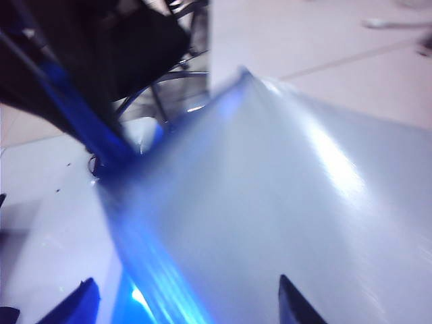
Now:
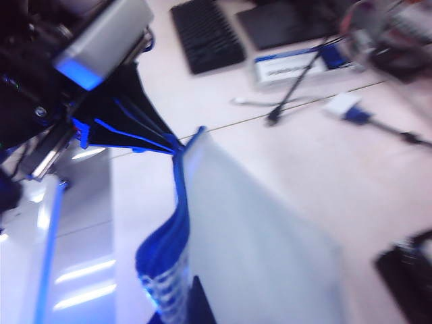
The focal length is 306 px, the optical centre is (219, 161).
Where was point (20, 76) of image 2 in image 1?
moved
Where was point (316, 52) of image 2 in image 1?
out of view
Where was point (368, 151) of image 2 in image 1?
out of view
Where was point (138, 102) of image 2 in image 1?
moved
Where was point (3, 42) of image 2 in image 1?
moved
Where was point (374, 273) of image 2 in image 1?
out of view
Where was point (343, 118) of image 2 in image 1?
out of view
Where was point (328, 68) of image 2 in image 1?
out of view
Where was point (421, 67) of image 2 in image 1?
out of view
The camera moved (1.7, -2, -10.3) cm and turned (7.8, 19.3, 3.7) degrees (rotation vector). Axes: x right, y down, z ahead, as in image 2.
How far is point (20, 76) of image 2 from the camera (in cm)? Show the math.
Match in image 1: it moved, so can't triangulate
Depth ~ 22.2 cm
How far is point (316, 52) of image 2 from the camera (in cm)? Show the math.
Match in image 1: out of view, so can't triangulate
Depth ~ 66.5 cm
